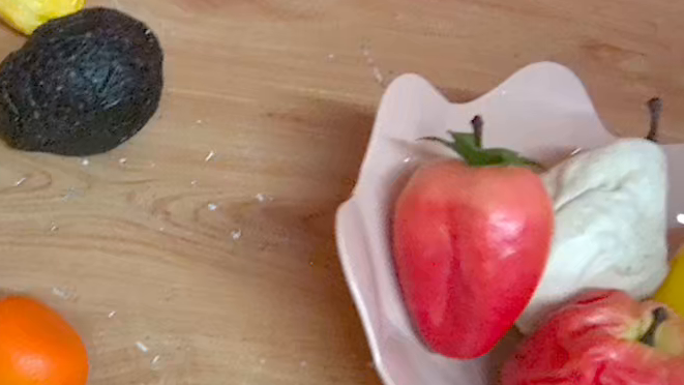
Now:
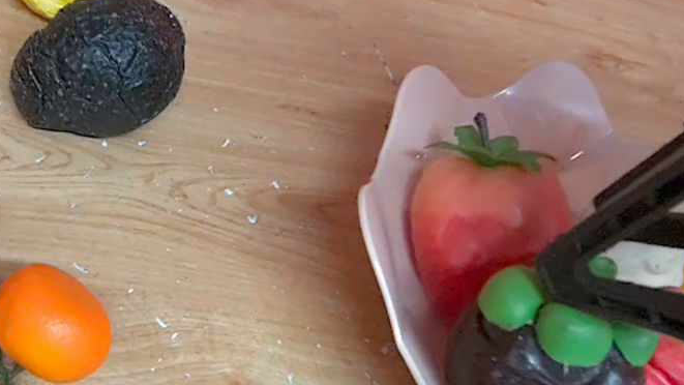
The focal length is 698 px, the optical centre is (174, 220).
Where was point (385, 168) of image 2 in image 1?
[367, 178]
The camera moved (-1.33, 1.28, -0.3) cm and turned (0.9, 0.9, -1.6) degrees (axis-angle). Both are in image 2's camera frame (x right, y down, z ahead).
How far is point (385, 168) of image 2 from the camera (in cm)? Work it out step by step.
In image 1: (367, 178)
Lens distortion: small
Corrected for the turn = (367, 178) rotated by (-0.9, -0.9, 1.6) degrees = (356, 194)
Parallax in x = 356 - 385 = -29 px
Pixels from centre = 356 - 174 = 182 px
Depth = (focal length * move right - pixels from centre * move ahead) / parallax = (698 * (-1.33) - 182 * (-0.3)) / (-29) = (-928.34 - (-54.6)) / (-29) = -873.74 / (-29) = 30.1 cm
